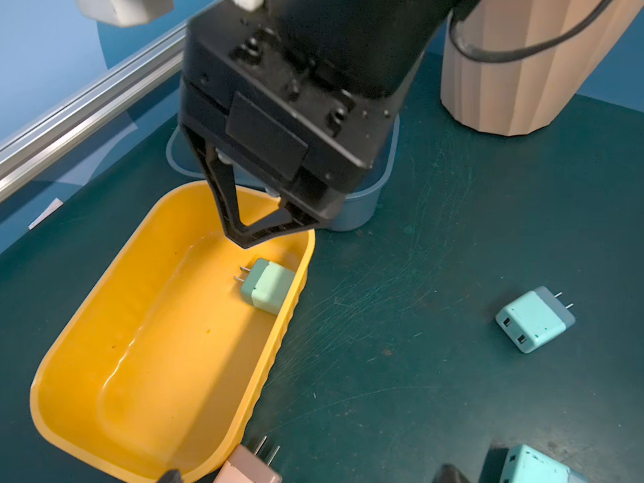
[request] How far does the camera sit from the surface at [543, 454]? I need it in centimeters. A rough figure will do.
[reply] 25 cm
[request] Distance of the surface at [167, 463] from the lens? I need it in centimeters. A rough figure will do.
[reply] 24 cm
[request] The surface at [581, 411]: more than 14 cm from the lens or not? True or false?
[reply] True
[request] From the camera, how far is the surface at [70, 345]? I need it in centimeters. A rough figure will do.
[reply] 24 cm
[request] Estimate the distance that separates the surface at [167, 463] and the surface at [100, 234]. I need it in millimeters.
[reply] 249 mm
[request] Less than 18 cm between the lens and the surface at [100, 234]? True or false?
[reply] False
